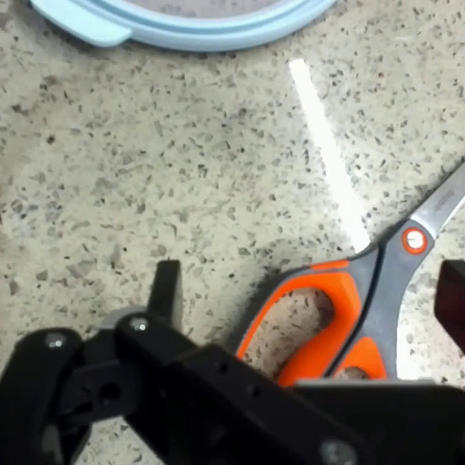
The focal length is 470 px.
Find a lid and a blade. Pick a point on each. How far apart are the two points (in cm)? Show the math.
Lid: pixel (179, 24), depth ≈ 20.4 cm
Blade: pixel (437, 208), depth ≈ 21.3 cm
Gap across the image ≈ 14.0 cm
Depth gap = 21.3 - 20.4 = 0.9 cm
Total distance = sqrt(gap across the image^2 + depth gap^2) = sqrt(14.0^2 + 0.9^2) = 14.0 cm
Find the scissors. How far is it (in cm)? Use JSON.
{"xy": [363, 281], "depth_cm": 19.7}
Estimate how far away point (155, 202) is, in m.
0.20
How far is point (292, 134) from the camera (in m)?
0.22
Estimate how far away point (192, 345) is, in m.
0.10
